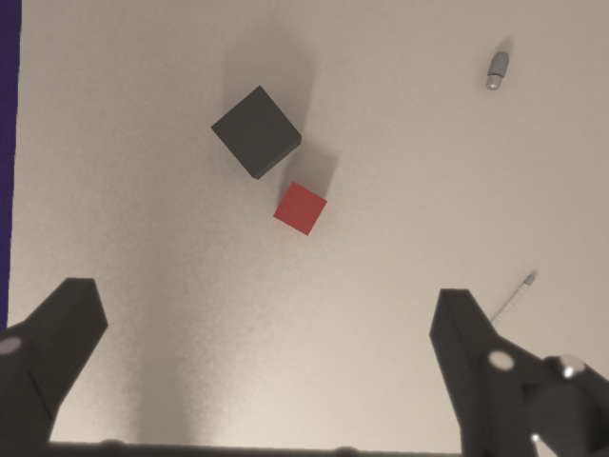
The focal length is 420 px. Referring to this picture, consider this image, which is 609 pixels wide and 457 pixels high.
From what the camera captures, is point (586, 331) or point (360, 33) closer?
point (360, 33)

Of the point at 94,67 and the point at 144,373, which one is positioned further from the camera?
the point at 144,373

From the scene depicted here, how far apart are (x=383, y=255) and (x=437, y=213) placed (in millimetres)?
74

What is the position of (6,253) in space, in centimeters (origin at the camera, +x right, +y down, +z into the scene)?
(-53.4, 4.5, 74.4)

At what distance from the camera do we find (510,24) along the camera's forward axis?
0.441m

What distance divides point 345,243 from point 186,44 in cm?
26.9

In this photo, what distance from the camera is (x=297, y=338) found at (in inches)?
18.29

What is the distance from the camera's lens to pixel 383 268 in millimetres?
460

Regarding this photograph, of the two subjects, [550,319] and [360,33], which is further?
[550,319]

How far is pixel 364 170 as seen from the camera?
1.478 feet

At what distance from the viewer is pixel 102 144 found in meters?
0.442

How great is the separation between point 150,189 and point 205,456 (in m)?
0.428

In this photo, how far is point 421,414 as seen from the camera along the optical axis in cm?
47.5

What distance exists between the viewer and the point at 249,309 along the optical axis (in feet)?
1.511

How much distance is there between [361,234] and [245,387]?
21.5 cm

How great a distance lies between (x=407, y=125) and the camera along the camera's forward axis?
0.448m

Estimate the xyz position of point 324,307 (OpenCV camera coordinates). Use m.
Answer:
(0.023, 0.088, 0.462)
